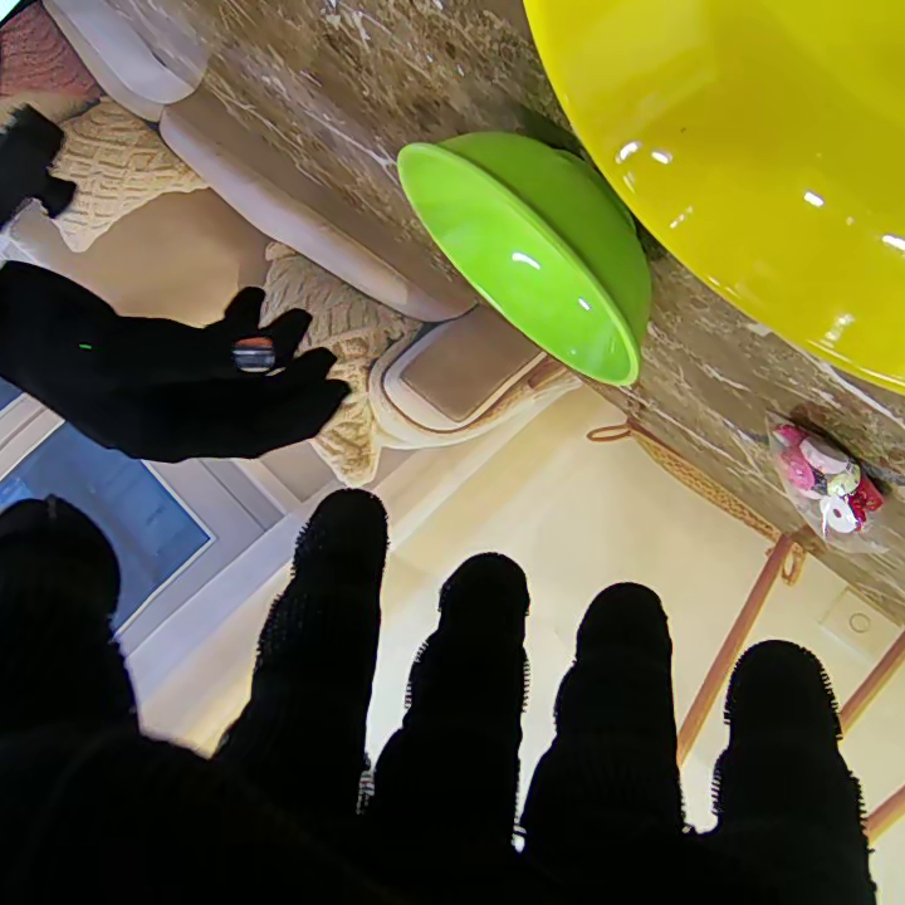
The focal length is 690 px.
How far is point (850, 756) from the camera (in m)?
0.492
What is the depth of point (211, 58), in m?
0.598
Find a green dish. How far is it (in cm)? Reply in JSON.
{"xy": [524, 218], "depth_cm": 24.9}
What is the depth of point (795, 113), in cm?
15.5
